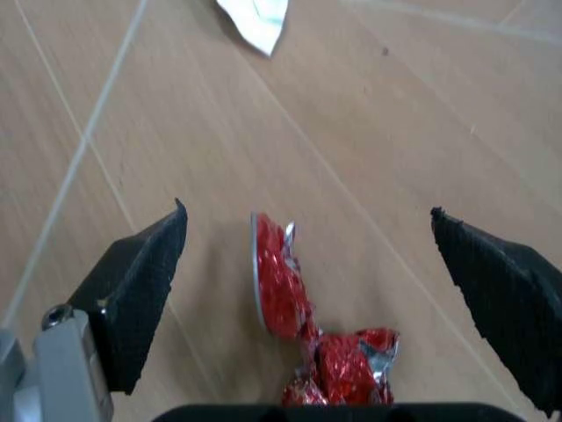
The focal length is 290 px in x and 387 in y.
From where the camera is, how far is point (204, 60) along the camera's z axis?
0.936 ft

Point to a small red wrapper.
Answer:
(303, 330)

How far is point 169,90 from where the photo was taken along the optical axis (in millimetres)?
267

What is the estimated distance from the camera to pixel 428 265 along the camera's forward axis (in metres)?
0.226

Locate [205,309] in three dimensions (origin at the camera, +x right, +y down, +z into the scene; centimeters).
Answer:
(-5.2, 5.1, 19.8)

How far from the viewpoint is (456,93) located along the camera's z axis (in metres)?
0.301

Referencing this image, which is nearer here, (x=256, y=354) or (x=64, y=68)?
(x=256, y=354)

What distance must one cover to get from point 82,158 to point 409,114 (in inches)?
11.82

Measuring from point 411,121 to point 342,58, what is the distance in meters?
0.088

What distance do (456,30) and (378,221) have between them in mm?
241

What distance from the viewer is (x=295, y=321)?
0.565ft

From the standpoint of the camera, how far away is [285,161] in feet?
0.820

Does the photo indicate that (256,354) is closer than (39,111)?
Yes

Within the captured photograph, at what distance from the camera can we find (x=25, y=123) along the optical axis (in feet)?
0.786

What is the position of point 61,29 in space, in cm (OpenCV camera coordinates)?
(-22.1, -13.8, 28.3)

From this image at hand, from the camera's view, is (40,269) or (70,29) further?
(70,29)

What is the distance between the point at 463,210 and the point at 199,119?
0.242m

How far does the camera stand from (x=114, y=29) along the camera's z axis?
290mm
